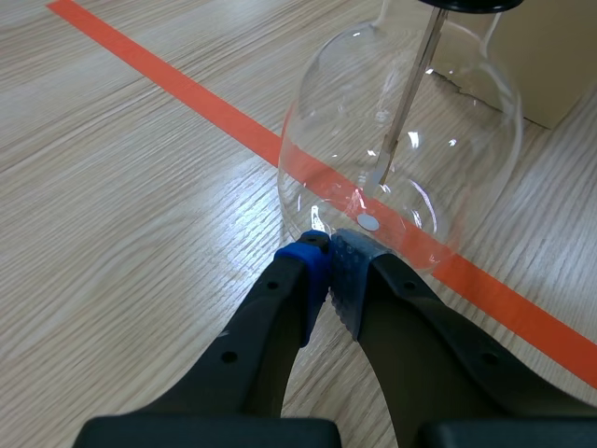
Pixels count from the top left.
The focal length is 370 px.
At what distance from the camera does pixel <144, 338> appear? 156 mm.
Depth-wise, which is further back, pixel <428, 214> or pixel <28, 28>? Pixel <28, 28>.
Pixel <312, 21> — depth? 298 mm.
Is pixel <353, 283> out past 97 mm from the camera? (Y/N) Y.
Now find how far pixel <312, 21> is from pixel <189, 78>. 117 mm.
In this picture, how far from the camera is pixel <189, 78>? 253 mm.
